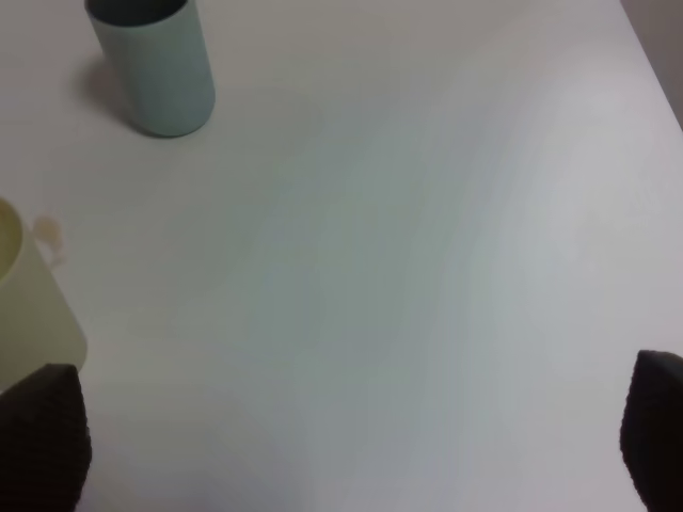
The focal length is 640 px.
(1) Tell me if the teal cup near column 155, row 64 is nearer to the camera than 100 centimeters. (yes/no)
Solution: Yes
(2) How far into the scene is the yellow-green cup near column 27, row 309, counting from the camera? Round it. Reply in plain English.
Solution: Roughly 29 centimeters from the viewpoint.
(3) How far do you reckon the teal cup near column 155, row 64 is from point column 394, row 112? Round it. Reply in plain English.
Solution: roughly 18 centimeters
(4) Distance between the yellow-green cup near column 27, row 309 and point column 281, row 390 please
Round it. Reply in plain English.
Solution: My estimate is 13 centimeters.
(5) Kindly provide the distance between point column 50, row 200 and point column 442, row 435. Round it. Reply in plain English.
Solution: Looks like 30 centimeters.
